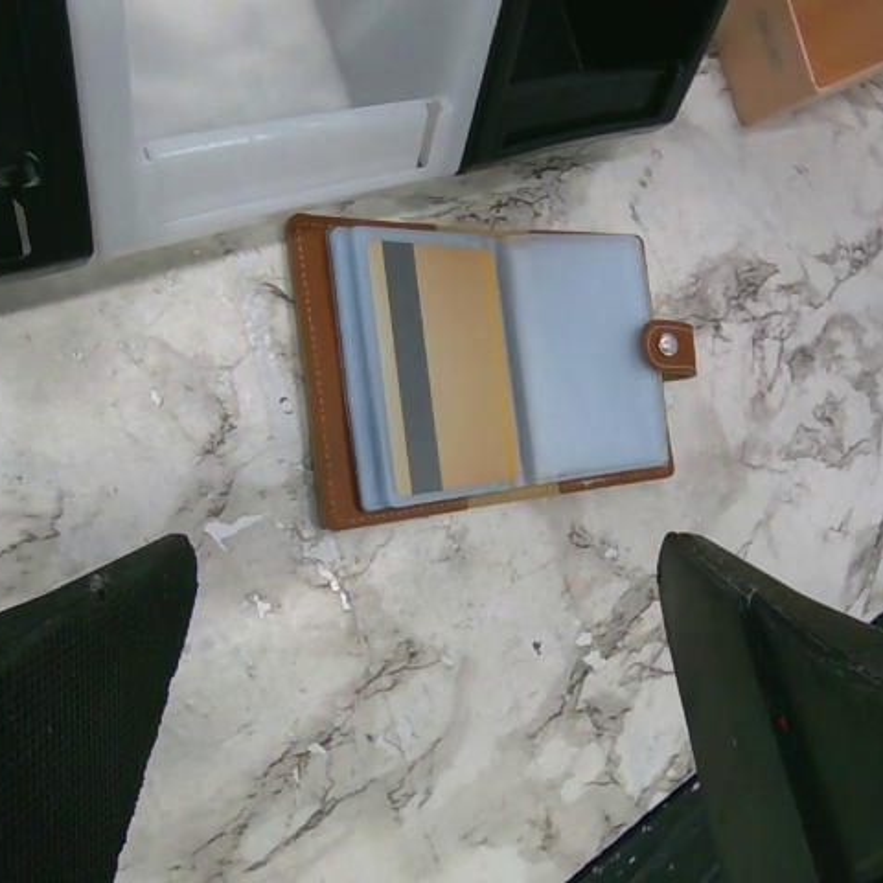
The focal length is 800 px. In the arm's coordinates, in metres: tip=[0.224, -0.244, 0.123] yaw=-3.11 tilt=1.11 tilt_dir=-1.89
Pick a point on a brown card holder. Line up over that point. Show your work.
Brown card holder: at (666, 335)
Where the gripper would land: (223, 551)
Error right in the image ~ 0.164 m
Error up in the image ~ 0.085 m
Image right, in the arm's axes = (cos(yaw), sin(yaw)) = (cos(-3.11), sin(-3.11)) = (-1.000, -0.032)
Image up, in the arm's axes = (-sin(yaw), cos(yaw)) = (0.032, -1.000)
Move = error right * image right + error up * image up = 0.164 * (-1.000, -0.032) + 0.085 * (0.032, -1.000) = (-0.161, -0.090) m
Goal = tip + move = (0.224, -0.244) + (-0.161, -0.090) = (0.063, -0.334) m
Length of the move = sqrt((-0.161)**2 + (-0.090)**2) = 0.184 m
Lined up to begin with (within 0.02 m)? 0.184 >= 0.02, so no
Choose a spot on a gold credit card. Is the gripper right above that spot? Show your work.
Gold credit card: at (433, 280)
Where the gripper would land: (223, 551)
Error right in the image ~ 0.065 m
Error up in the image ~ 0.093 m
Image right, in the arm's axes = (cos(yaw), sin(yaw)) = (cos(-3.11), sin(-3.11)) = (-1.000, -0.032)
Image up, in the arm's axes = (-sin(yaw), cos(yaw)) = (0.032, -1.000)
Move = error right * image right + error up * image up = 0.065 * (-1.000, -0.032) + 0.093 * (0.032, -1.000) = (-0.062, -0.095) m
Goal = tip + move = (0.224, -0.244) + (-0.062, -0.095) = (0.162, -0.339) m
Length of the move = sqrt((-0.062)**2 + (-0.095)**2) = 0.113 m
Lined up (within 0.02 m)? 0.113 >= 0.02, so no
